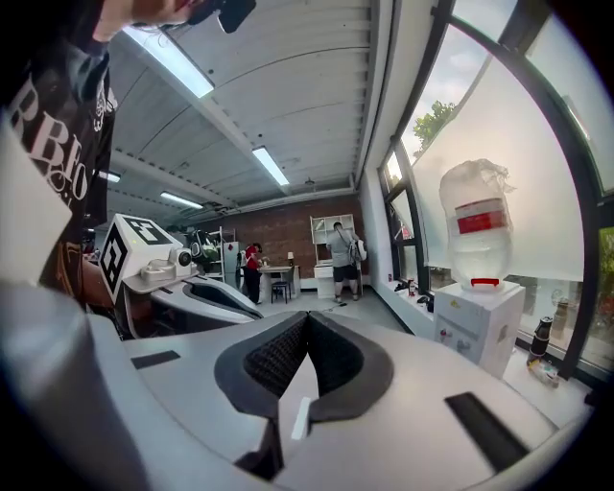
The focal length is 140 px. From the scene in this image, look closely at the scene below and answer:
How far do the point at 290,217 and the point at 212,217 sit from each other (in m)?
2.85

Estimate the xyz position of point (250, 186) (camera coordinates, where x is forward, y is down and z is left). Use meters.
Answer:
(3.441, -1.431, 1.486)

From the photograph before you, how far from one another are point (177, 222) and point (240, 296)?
5991mm

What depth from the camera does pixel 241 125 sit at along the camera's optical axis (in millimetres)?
1638

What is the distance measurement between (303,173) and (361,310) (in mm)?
3070

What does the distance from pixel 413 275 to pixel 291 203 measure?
11.185 feet

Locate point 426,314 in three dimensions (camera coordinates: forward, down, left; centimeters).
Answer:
(105.6, 66.6, -109.0)

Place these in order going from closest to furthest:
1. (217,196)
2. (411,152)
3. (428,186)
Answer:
(428,186) → (411,152) → (217,196)

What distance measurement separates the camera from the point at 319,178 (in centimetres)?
348.9

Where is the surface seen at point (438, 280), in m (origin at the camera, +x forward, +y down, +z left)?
(1.306, 0.433, -1.476)

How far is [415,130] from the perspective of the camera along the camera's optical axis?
4.075 ft

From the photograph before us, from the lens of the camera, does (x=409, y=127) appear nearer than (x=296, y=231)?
Yes

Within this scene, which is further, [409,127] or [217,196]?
[217,196]

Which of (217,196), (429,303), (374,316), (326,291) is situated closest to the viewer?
(429,303)

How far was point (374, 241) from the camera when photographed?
9.014 feet

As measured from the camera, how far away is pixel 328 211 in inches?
150.27

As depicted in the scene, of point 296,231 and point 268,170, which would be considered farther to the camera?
point 296,231

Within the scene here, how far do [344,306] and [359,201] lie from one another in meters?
2.61

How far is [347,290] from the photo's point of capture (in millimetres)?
3421

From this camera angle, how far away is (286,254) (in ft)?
13.15

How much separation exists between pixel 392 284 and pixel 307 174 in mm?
2918

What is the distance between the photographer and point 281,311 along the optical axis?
2.58 meters

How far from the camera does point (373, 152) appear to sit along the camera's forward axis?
7.035 feet
